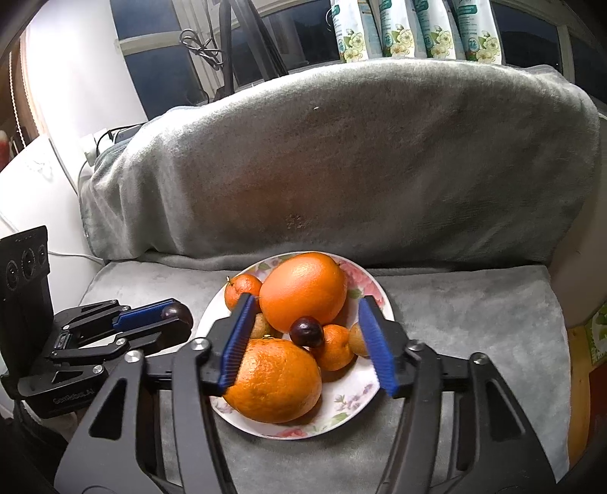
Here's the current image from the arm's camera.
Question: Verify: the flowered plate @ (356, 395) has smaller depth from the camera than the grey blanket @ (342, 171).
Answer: Yes.

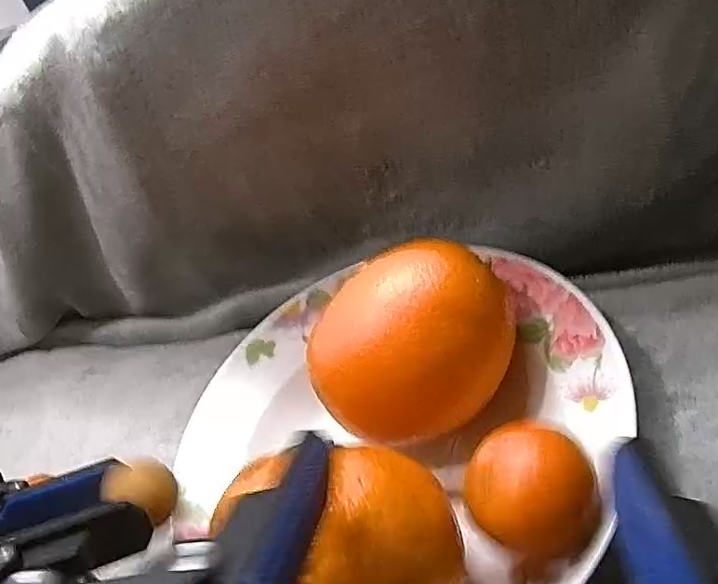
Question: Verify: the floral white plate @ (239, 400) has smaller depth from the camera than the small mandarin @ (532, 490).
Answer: No.

